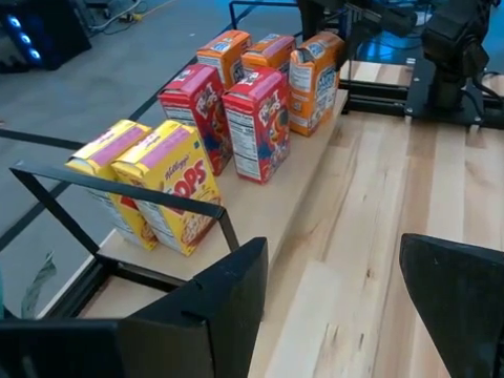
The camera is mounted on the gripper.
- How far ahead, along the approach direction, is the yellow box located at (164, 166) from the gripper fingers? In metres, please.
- 0.193 metres
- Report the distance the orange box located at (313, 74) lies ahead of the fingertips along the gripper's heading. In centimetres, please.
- 34.1 centimetres
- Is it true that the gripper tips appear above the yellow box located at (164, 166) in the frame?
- no
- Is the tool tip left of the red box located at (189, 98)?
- no
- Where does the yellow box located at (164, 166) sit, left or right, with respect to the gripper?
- left
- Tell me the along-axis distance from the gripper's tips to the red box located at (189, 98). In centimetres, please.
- 28.8 centimetres
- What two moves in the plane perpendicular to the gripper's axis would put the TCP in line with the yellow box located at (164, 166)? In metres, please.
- 0.132 metres to the left and 0.026 metres down
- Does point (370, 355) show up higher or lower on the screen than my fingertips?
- lower
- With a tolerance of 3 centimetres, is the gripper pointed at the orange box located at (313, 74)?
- no
